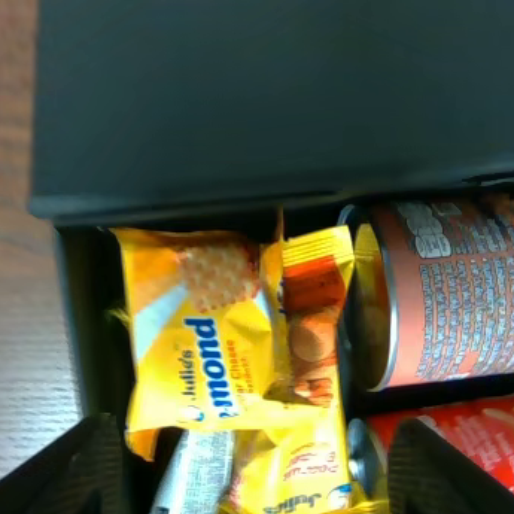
how far forward along the tool axis is the yellow packet at (203, 276) relative to the finger tips
In cm, please.
5.3 centimetres.
In the wrist view, how should the gripper be shifted to sit in line with the yellow packet at (203, 276)? In cm, please.
1.3 centimetres to the left / 0.9 centimetres up.
